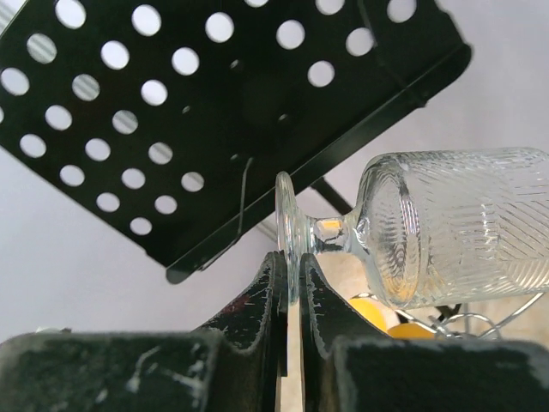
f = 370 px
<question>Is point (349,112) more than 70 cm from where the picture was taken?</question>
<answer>No.</answer>
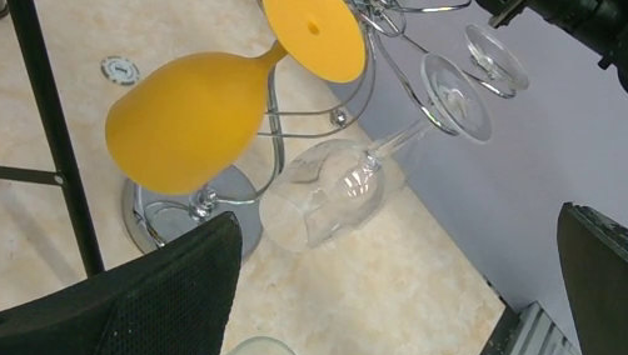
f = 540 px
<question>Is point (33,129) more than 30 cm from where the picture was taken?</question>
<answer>Yes.</answer>
